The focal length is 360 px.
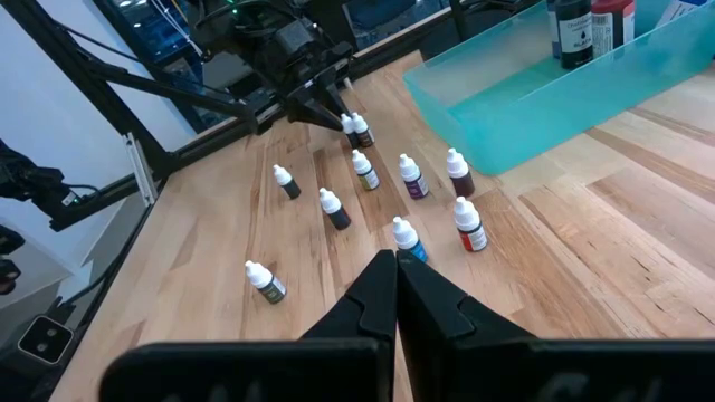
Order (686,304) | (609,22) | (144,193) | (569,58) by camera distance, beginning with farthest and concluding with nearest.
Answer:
(144,193) → (569,58) → (609,22) → (686,304)

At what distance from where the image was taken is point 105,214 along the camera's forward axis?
73.1 cm

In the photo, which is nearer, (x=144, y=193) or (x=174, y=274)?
(x=174, y=274)

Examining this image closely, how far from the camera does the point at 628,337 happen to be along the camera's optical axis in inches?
7.91

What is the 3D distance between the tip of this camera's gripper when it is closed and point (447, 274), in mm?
186

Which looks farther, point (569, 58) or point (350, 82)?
point (350, 82)

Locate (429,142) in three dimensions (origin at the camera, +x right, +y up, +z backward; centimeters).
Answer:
(7.9, 7.2, -43.6)

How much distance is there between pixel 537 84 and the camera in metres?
0.436

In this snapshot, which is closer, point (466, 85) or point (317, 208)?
point (317, 208)

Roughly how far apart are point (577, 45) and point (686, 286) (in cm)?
30.2

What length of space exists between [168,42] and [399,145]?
3.678 meters

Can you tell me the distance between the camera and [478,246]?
28.3 cm

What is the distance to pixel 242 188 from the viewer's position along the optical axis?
557 millimetres

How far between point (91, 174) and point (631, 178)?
2845 mm

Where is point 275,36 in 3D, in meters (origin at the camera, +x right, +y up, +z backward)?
(-0.108, 0.203, -0.439)

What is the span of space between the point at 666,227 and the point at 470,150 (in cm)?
15.5

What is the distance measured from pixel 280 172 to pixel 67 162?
246.8 cm

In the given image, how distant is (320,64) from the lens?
48.3cm

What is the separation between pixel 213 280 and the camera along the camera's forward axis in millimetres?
402

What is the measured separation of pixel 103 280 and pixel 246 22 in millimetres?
411

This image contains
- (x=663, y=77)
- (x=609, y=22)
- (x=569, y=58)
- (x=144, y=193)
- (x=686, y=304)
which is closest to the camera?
(x=686, y=304)

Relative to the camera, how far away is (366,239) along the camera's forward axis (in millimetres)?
352

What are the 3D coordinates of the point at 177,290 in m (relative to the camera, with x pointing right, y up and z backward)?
(-0.216, -0.103, -0.417)

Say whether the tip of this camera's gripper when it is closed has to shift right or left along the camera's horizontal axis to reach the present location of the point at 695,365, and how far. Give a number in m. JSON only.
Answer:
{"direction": "right", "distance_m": 0.022}

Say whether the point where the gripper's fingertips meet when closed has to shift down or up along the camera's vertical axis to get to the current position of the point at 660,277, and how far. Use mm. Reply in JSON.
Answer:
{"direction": "down", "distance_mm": 27}

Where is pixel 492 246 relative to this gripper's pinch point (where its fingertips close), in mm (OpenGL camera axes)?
(91, -16, -176)

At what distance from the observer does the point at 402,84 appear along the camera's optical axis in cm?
60.7
